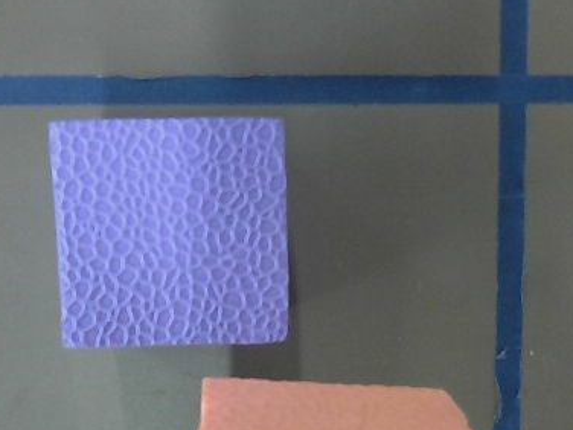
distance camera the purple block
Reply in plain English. The purple block has a depth from the camera of 17.6 cm.
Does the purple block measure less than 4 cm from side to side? No
